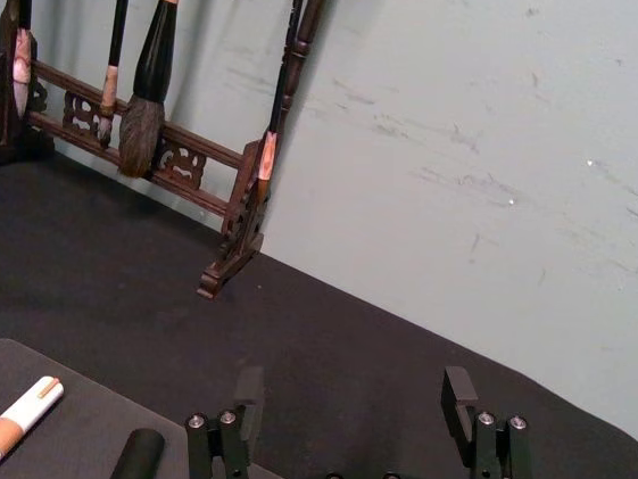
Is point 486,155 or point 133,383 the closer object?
point 133,383

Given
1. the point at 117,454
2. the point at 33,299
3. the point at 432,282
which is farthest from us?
the point at 432,282

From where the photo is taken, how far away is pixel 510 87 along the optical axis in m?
0.33

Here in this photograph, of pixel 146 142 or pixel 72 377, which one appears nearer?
pixel 72 377

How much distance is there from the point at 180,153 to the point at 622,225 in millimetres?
364

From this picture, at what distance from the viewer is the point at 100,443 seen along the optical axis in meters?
0.24

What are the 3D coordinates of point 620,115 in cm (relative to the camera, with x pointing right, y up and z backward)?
(21.7, 8.9, -31.3)

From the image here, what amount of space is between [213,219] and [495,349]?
0.995 ft

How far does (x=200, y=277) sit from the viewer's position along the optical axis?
1.275 feet

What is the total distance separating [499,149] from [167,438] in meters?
0.31

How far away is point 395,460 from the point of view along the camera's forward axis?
28.7 cm

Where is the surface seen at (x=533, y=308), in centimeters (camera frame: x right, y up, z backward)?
(18.7, -6.0, -38.3)

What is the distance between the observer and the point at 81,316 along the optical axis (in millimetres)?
308

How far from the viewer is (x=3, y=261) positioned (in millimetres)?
330

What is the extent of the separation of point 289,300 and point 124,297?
135 millimetres

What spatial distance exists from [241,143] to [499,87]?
0.750 feet

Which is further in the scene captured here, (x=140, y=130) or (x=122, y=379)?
(x=140, y=130)

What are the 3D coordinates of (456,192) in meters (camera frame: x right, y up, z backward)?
(0.115, 0.039, -0.372)

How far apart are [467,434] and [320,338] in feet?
0.77

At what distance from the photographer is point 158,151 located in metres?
0.39

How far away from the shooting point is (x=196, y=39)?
1.316ft

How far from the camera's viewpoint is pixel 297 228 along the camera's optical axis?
1.423 feet

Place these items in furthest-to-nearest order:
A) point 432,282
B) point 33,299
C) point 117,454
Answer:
point 432,282
point 33,299
point 117,454
